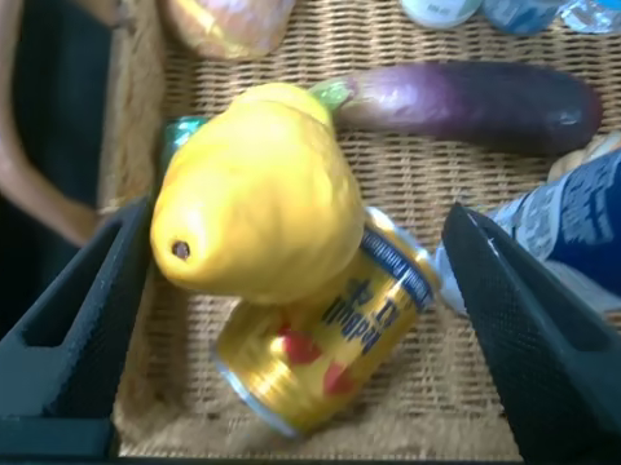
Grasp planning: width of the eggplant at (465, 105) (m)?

Roughly 0.041 m

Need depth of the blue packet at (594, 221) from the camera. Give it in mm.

Roughly 118 mm

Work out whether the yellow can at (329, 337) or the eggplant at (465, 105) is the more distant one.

The eggplant

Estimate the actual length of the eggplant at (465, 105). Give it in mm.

Roughly 142 mm

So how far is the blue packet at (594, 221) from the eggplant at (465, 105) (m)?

Roughly 0.117 m

